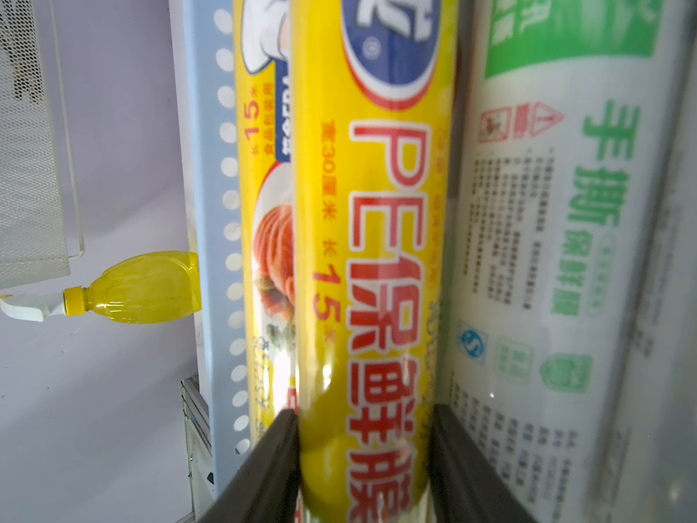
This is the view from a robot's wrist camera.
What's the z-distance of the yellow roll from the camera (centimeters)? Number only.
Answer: 6.4
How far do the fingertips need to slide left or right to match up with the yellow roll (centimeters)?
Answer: 0.2 right
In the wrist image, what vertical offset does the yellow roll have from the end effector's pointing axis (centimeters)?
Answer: 6.0 up
